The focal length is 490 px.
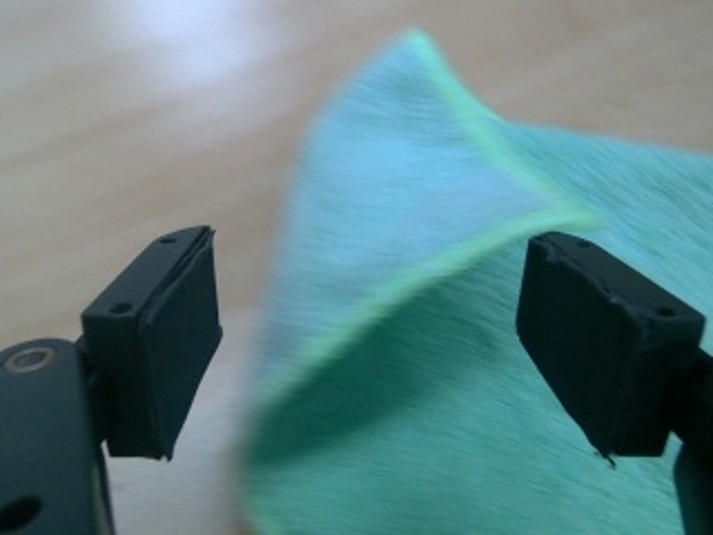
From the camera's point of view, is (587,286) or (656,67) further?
(656,67)

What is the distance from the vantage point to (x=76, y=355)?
2.76 inches

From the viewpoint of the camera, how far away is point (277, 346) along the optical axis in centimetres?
15.3

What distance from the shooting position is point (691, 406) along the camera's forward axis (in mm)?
72

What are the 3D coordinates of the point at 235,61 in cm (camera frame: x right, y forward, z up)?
(-5.4, 21.3, 9.2)

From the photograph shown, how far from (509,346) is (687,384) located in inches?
3.37

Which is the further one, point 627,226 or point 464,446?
point 627,226

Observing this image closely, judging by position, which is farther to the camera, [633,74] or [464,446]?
[633,74]

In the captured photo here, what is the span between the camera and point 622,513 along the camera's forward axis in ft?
0.460

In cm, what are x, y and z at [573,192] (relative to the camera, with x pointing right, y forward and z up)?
(8.5, 19.3, 2.9)

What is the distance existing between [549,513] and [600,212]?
11.1 cm

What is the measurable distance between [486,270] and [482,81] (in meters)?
0.099

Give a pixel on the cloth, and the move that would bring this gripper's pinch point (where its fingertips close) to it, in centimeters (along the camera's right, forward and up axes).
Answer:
(491,333), offset (3.8, 4.9, -2.0)

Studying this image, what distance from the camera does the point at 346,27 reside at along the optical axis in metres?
0.230

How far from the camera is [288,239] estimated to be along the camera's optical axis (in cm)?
17.1

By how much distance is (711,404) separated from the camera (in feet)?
0.221

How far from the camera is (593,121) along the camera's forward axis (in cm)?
21.2

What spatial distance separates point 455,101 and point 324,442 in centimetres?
14.9
